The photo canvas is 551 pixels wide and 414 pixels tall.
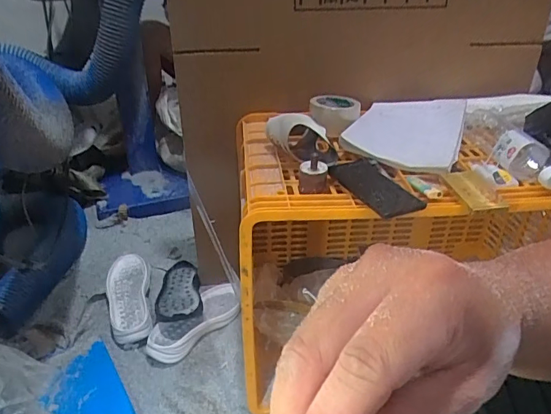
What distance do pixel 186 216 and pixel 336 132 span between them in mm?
786

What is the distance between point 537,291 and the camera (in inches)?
10.46

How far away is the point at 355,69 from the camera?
1071 millimetres

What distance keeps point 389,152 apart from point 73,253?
0.93 metres

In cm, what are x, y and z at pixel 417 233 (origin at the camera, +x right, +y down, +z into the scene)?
(37.1, 6.8, 117.7)

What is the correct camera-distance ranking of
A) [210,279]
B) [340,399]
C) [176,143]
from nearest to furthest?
[340,399] < [210,279] < [176,143]

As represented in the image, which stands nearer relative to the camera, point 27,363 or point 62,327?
point 27,363

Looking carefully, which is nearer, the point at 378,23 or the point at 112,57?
the point at 378,23

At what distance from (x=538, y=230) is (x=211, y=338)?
78.6 centimetres

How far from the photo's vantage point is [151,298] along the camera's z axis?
47.12 inches

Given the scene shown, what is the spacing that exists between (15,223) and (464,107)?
130.5 cm

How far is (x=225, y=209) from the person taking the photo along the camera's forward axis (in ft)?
4.17

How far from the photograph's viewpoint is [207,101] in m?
0.90

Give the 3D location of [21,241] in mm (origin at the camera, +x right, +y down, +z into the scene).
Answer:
(-763, 102, 1356)

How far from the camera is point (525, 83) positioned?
101.0 cm

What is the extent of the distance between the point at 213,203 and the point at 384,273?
107.4 cm

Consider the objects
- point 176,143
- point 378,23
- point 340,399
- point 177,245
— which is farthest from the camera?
point 176,143

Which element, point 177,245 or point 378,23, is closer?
point 378,23

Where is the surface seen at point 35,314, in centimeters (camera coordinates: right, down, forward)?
(-56.5, 25.4, 106.4)

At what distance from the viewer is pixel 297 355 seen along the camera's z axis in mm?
162

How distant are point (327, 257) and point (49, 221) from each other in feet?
2.84

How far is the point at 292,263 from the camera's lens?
1.19 meters

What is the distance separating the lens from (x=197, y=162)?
1082 millimetres
